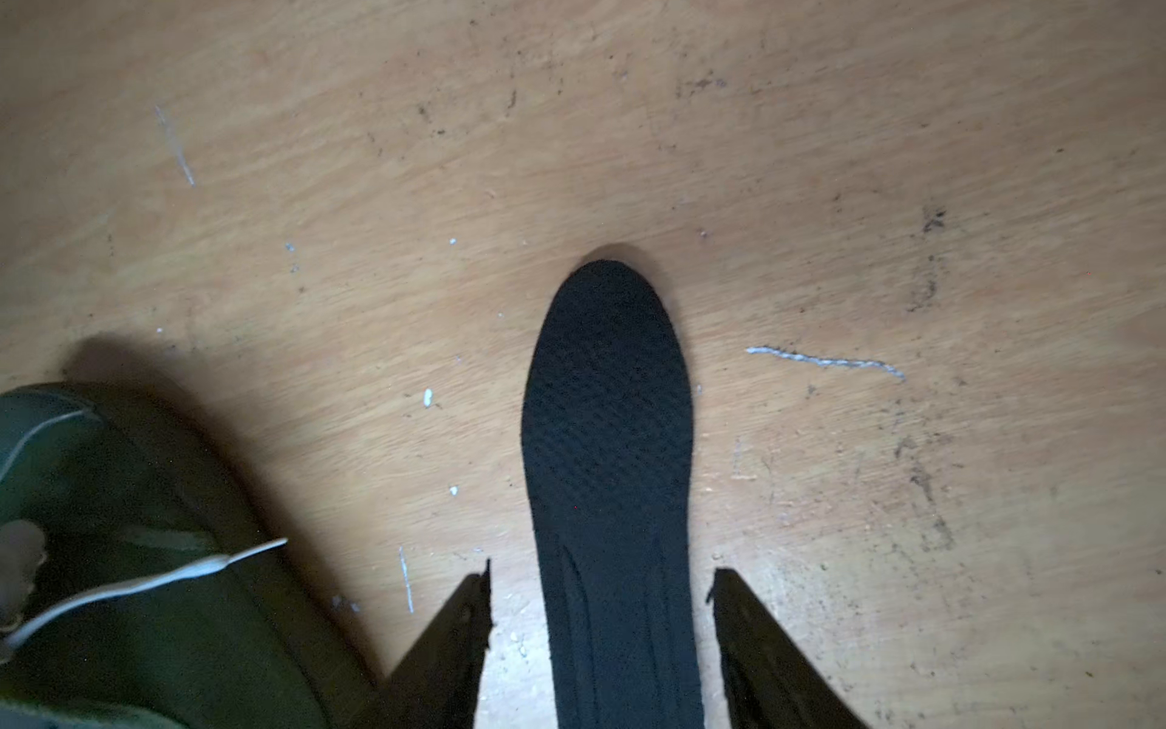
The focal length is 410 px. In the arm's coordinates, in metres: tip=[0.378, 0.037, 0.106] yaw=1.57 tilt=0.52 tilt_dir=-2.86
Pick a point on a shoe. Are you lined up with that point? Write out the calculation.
Shoe: at (126, 536)
Where the gripper would land: (620, 488)
Offset right in the image ≈ -0.204 m
Offset up in the image ≈ -0.017 m
Image right, in the arm's axes = (cos(yaw), sin(yaw)) = (cos(1.57), sin(1.57)) = (0.001, 1.000)
Image up, in the arm's axes = (-sin(yaw), cos(yaw)) = (-1.000, 0.001)
Move = offset right × image right + offset up × image up = -0.204 × (0.001, 1.000) + (-0.017) × (-1.000, 0.001) = (0.017, -0.204) m
Goal = tip + move = (0.378, 0.037) + (0.017, -0.204) = (0.395, -0.167) m
Distance to move = √(0.017² + (-0.204)²) = 0.205 m
Lined up (within 0.02 m)? 0.205 ≥ 0.02, so no
